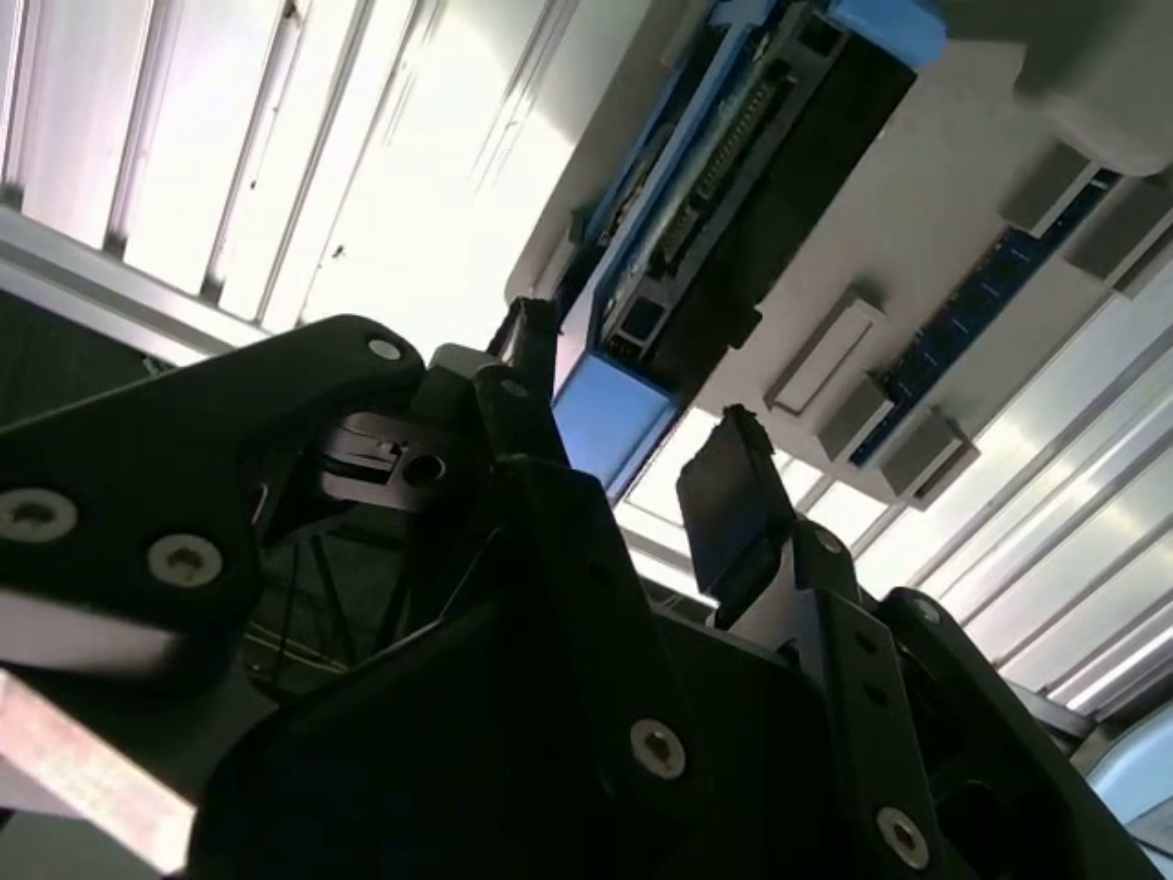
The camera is 28.7 centimetres above the work surface.
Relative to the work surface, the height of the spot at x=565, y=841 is 25.2 centimetres.
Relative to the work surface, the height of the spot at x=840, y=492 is 0.0 centimetres.
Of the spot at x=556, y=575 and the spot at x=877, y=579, the spot at x=556, y=575 is higher.
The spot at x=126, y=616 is 24.6 centimetres above the work surface.
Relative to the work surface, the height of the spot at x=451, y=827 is 25.1 centimetres.
